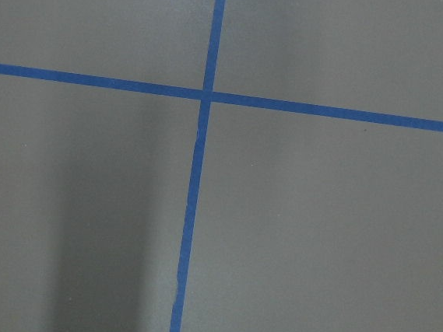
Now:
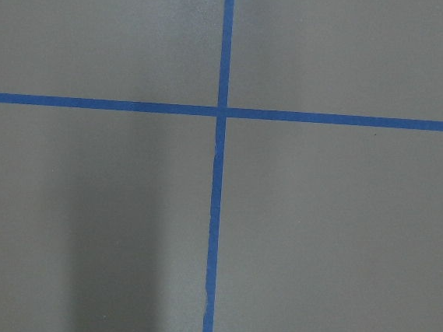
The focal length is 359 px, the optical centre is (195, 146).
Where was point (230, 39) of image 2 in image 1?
[220, 19]
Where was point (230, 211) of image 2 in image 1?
[208, 199]
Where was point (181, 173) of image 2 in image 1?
[160, 157]
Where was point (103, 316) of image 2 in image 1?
[70, 298]
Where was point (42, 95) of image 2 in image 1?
[20, 65]
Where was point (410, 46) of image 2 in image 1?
[410, 40]
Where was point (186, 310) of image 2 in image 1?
[155, 298]
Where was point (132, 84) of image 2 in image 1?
[115, 60]
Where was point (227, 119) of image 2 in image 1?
[212, 104]
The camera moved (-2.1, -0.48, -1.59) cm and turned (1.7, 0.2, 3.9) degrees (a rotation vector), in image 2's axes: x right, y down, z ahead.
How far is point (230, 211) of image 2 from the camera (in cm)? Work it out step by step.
Same point in image 1: (208, 199)
Lens distortion: small
With the camera's turn undone = (208, 199) rotated by (-1.7, -0.2, -3.9) degrees = (211, 209)
Shift in x = 211 - 230 = -19 px
Pixels from centre = 211 - 195 = 16 px
Depth = (focal length * move right - pixels from centre * move ahead) / shift = (359 * (-2.1) - 16 * (-1.59)) / (-19) = (-753.9 - (-25.44)) / (-19) = -728.46 / (-19) = 38.3 cm
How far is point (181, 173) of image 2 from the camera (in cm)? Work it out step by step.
Same point in image 1: (160, 157)
Lens distortion: small
With the camera's turn undone = (160, 157) rotated by (-1.7, -0.2, -3.9) degrees = (160, 170)
Shift in x = 160 - 181 = -21 px
Pixels from centre = 160 - 195 = -35 px
Depth = (focal length * move right - pixels from centre * move ahead) / shift = (359 * (-2.1) - (-35) * (-1.59)) / (-21) = (-753.9 - 55.65) / (-21) = -809.55 / (-21) = 38.5 cm
